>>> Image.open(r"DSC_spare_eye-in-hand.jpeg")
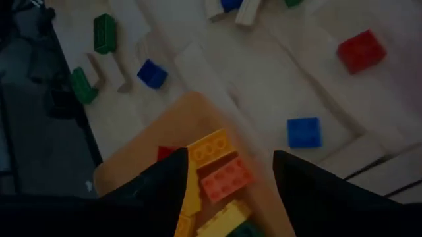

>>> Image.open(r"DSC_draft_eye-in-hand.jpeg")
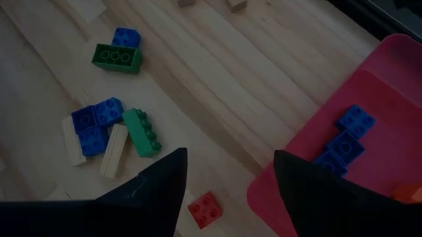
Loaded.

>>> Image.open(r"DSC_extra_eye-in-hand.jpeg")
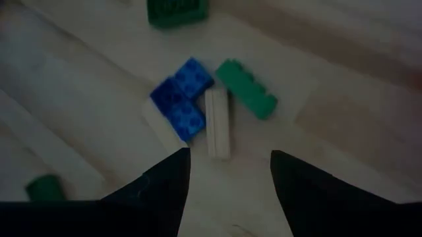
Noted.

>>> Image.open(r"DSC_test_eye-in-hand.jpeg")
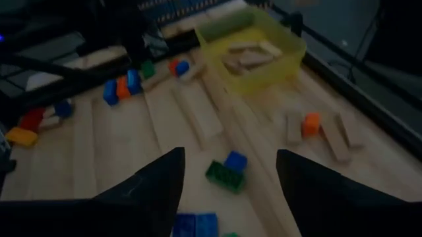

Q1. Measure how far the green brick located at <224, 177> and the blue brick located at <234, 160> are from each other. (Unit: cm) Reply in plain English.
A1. Taking depth into account, the green brick located at <224, 177> and the blue brick located at <234, 160> are 3.6 cm apart.

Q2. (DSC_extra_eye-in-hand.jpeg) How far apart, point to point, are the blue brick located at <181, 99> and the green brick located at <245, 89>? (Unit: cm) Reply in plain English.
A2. The green brick located at <245, 89> lies at a distance from the blue brick located at <181, 99> of about 7.1 cm.

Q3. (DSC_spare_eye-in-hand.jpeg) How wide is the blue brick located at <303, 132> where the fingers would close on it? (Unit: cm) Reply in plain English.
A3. The span of the blue brick located at <303, 132> from edge to edge is 3.3 cm.

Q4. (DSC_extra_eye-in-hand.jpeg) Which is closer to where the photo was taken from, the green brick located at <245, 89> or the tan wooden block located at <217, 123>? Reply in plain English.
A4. Checking the green brick located at <245, 89> against the tan wooden block located at <217, 123>, the one with less depth is the green brick.

